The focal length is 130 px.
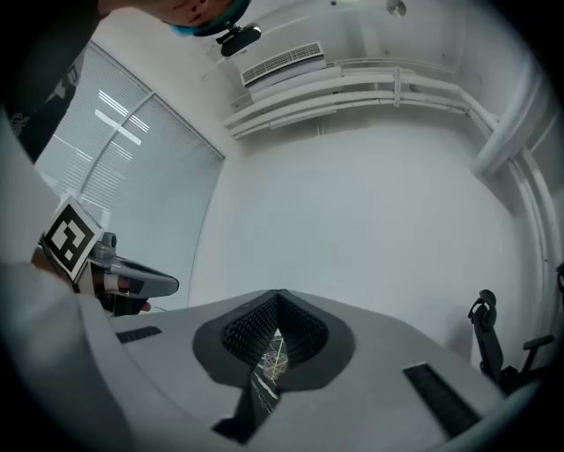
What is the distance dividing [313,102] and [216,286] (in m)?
2.097

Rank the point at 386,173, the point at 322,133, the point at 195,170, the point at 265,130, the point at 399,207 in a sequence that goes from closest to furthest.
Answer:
the point at 399,207 → the point at 386,173 → the point at 195,170 → the point at 322,133 → the point at 265,130

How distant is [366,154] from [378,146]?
0.172 m

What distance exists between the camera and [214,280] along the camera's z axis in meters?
1.215

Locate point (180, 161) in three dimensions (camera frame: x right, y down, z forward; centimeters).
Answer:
(-99.6, -62.0, 103.2)

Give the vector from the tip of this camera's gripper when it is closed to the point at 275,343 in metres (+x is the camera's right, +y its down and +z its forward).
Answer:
(-0.036, 0.636, 0.513)

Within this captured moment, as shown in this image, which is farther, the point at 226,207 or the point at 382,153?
the point at 226,207

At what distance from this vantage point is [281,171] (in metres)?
1.376

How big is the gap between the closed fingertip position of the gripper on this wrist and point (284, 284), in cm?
99.5

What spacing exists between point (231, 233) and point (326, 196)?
1.040m

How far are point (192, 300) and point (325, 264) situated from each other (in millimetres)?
1346

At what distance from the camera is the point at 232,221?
1453 mm

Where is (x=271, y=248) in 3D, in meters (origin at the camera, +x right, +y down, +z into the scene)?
(-0.095, 0.205, 1.142)

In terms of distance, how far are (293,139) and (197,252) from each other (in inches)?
65.57

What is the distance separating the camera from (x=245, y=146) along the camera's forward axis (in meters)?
1.778

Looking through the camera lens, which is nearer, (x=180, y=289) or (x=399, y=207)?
(x=399, y=207)

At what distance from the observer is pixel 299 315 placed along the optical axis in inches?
2.95

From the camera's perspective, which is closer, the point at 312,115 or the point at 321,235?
the point at 321,235

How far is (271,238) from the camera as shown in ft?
3.847

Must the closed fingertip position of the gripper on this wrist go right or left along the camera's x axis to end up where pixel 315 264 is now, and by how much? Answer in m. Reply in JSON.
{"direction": "right", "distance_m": 0.250}

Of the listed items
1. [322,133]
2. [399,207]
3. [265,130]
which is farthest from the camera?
[265,130]

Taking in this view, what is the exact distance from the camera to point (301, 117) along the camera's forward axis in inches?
48.54

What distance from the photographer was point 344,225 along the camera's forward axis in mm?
958

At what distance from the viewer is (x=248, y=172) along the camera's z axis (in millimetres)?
1607

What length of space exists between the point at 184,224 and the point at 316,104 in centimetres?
176.2

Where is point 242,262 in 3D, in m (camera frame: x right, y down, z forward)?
(-0.379, 0.357, 1.207)

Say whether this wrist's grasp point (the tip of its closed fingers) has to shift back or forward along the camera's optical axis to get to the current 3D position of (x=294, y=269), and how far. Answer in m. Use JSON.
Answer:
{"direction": "forward", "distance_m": 0.907}
